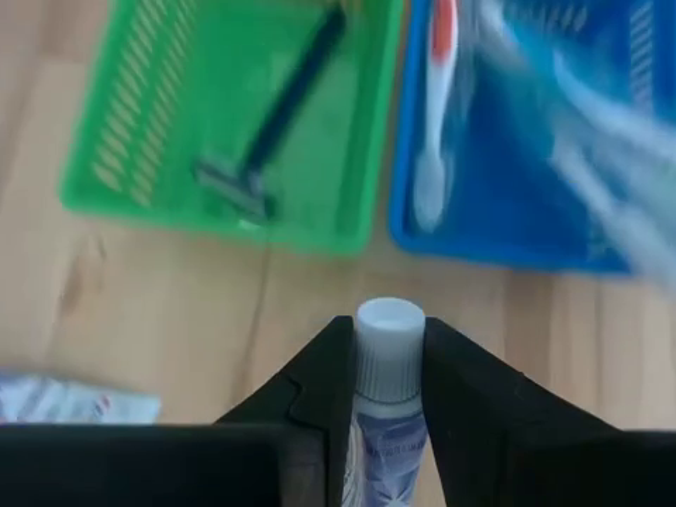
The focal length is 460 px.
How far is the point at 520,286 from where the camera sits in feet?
0.714

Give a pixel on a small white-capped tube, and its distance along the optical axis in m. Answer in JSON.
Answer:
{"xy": [387, 335], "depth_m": 0.090}

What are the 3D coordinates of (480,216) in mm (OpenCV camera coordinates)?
(70, -18, 221)

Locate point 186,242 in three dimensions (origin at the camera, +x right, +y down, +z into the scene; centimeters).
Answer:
(-7.2, -0.5, 22.0)

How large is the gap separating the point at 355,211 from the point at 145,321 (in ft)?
0.370

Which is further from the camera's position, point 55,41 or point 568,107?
point 55,41

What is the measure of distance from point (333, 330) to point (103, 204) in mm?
113

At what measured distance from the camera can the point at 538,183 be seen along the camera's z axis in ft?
0.730

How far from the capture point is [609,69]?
0.216m

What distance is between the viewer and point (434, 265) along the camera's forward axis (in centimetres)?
21.9

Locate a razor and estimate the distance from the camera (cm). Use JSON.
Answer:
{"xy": [265, 134], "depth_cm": 22.3}

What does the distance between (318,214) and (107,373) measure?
0.120m

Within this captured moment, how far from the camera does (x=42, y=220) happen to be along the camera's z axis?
22.1 cm

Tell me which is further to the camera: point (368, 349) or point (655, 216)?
point (655, 216)

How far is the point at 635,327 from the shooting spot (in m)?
0.215

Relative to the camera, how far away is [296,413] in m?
0.062

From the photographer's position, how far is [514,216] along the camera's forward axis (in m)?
0.221

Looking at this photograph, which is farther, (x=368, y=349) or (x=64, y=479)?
(x=368, y=349)

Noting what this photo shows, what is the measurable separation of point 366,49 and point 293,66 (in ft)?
0.125
